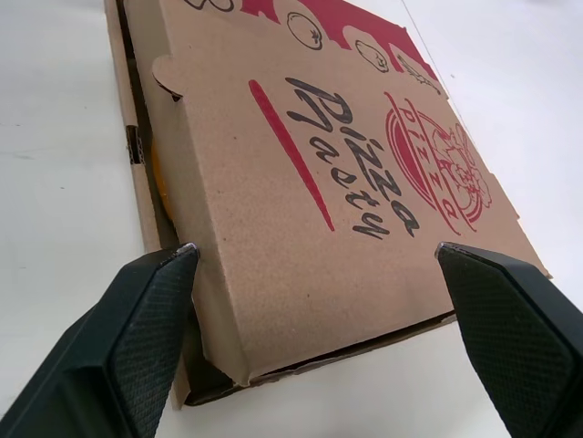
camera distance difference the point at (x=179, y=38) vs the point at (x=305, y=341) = 1.0 inches
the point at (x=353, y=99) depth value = 6.2 inches
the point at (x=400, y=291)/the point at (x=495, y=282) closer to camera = The point at (x=495, y=282)
